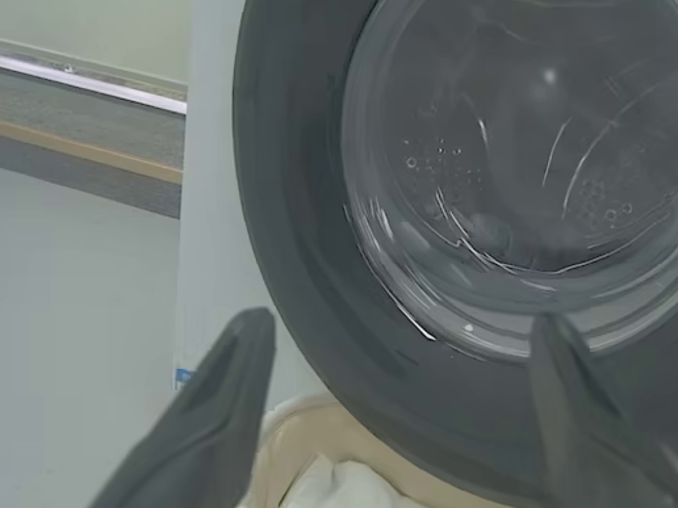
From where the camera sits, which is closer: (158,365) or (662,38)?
(662,38)

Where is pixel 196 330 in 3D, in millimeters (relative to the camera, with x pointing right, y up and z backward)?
(-148, -81, -702)

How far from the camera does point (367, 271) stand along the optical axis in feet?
1.86

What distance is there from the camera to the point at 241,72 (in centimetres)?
52.5

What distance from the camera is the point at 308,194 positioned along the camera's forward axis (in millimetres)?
562

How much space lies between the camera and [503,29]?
0.51 meters

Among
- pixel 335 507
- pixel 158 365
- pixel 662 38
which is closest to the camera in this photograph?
pixel 662 38

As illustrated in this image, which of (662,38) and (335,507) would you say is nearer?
(662,38)

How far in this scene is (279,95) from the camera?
530 mm

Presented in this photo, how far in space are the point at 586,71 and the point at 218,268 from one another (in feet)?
1.28

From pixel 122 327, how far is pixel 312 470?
536 mm

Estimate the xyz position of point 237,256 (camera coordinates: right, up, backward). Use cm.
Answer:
(-9.8, -0.3, -64.4)

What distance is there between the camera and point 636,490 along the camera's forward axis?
6.4 cm

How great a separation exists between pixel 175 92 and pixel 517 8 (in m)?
1.27

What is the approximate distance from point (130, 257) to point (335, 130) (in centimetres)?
83.6

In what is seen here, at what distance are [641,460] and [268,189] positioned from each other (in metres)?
0.51

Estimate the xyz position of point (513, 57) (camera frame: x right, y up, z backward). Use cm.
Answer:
(14.2, 16.2, -51.9)

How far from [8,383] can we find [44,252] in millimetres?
394

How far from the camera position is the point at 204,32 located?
0.57m

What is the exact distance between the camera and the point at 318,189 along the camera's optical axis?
562 mm

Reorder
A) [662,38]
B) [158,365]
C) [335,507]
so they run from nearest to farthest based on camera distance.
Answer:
[662,38]
[335,507]
[158,365]

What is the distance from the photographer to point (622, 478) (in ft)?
0.22
